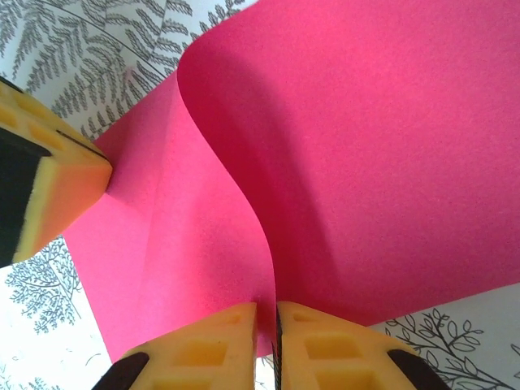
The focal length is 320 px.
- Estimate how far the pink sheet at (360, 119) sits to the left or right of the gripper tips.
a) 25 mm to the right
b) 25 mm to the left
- a)
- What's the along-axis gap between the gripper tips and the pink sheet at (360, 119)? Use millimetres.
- 14 mm
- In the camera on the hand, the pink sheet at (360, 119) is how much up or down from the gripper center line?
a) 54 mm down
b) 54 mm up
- b)
